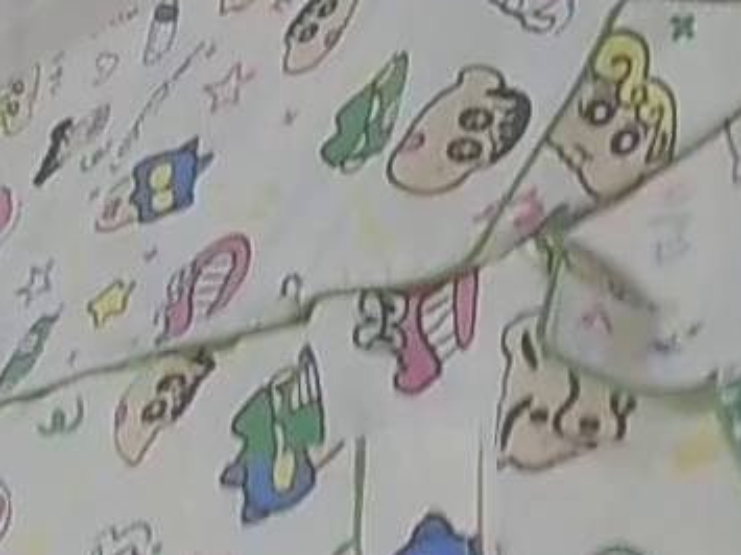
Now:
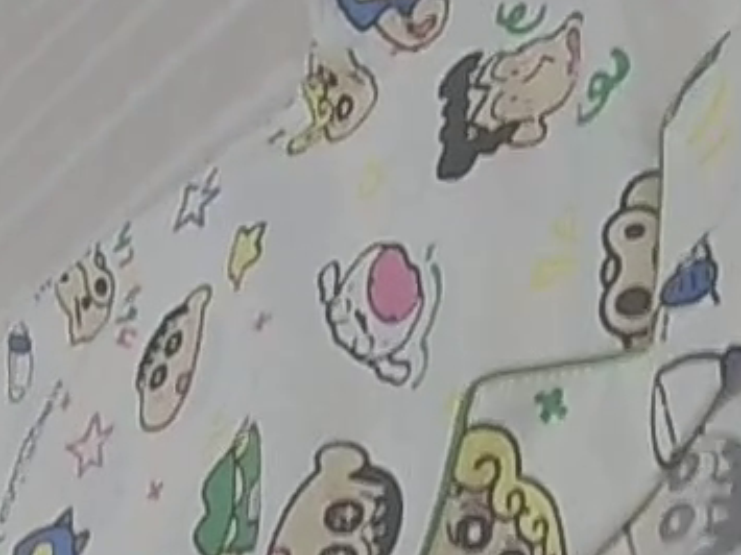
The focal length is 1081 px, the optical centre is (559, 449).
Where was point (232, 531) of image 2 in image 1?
[362, 141]
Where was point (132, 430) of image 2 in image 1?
[274, 74]
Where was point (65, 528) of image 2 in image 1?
[189, 152]
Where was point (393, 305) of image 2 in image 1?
out of view
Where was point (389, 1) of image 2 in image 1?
out of view
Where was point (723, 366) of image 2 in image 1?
out of view
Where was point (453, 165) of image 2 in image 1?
out of view
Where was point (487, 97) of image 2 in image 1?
out of view
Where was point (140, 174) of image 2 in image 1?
out of view
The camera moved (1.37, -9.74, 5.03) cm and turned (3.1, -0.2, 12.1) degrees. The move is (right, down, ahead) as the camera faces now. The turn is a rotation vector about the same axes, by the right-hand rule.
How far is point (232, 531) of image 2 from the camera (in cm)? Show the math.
Same point in image 1: (362, 141)
Lens distortion: too large to triangulate
Depth by eye ~ 32.9 cm
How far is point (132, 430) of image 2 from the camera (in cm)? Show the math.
Same point in image 1: (274, 74)
Lens distortion: too large to triangulate
Depth by eye ~ 38.5 cm
